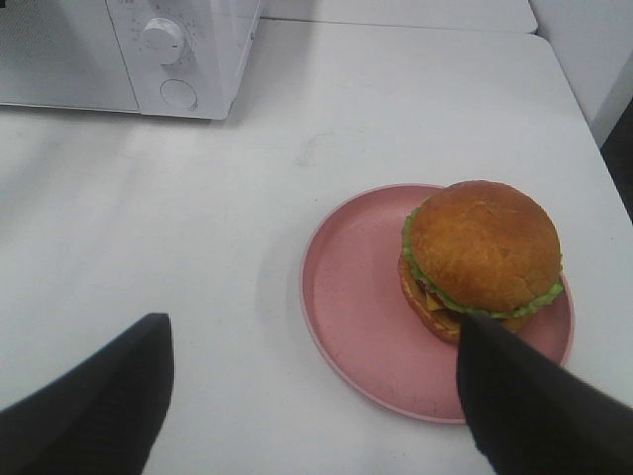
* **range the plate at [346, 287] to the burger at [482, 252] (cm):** 12.2
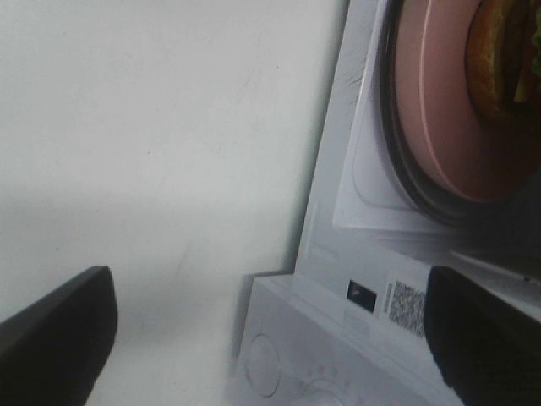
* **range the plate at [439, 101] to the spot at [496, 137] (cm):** 6.8
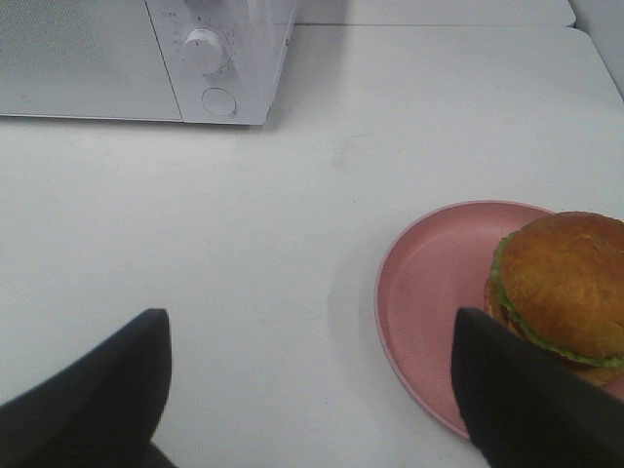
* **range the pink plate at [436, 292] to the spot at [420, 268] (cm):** 2.4
